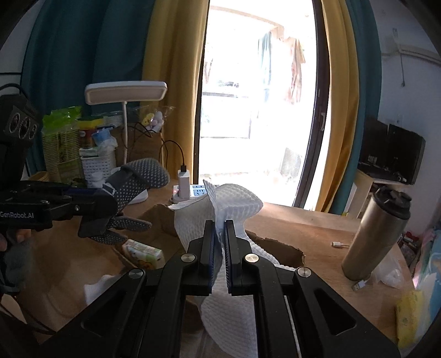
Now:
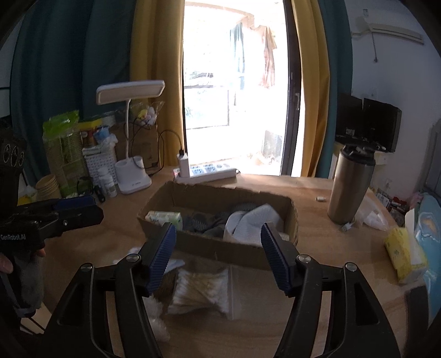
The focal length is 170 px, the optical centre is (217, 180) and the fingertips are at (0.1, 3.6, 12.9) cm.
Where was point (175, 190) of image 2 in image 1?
[166, 216]
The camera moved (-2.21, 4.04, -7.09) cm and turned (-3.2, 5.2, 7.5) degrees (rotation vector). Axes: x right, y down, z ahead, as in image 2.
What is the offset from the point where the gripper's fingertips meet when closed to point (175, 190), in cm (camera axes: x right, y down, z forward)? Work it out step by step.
In image 1: (166, 216)
Lens distortion: small
With the camera's turn undone = (166, 216) rotated by (3.2, -5.2, -7.5) degrees = (154, 215)
Disparity in y = 215 - 190 = 25 px
Pixels from centre = 215 - 180 = 35 px
Depth = (focal length × move down - pixels from centre × move ahead) / disparity = (170 × 4.04 - 35 × (-7.09)) / 25 = (686.8 - (-248.15)) / 25 = 934.95 / 25 = 37.4 cm
Right of the camera ≈ -9.5 cm
Down from the camera ≈ 2.3 cm
Offset = (right, down, depth) - fingertips = (-9.5, 2.3, 37.4) - (0.1, 3.6, 12.9) = (-9.6, -1.3, 24.5) cm
Would closing now pinch that exact spot? no
